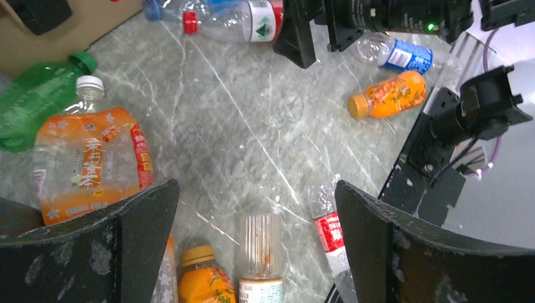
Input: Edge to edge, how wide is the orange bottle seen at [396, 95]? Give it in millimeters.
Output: 57 mm
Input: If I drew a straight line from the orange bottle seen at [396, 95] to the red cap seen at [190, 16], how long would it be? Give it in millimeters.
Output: 347 mm
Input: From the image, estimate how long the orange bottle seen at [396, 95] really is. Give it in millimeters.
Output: 123 mm
